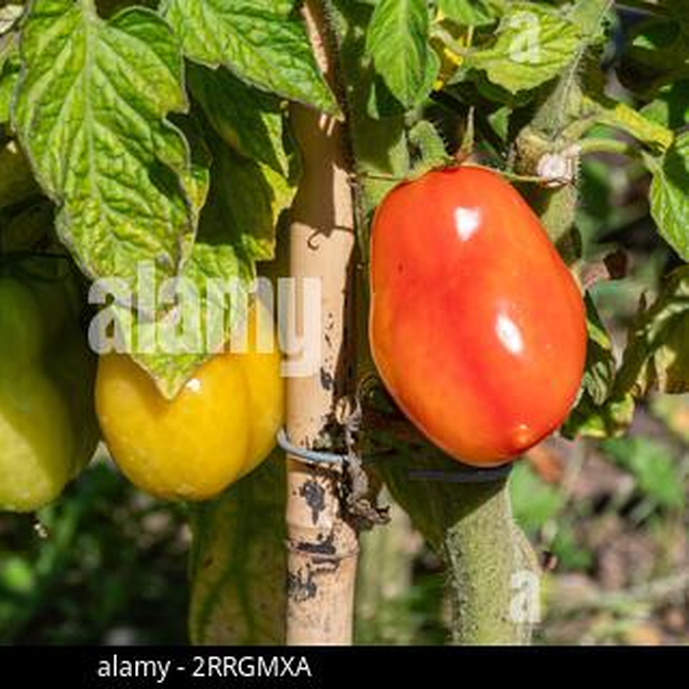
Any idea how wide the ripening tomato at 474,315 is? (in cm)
5.1

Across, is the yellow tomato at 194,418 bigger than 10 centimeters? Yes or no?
no

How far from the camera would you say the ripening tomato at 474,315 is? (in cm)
57.3

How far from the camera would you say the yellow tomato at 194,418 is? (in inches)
24.3

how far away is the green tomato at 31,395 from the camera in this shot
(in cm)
63.8

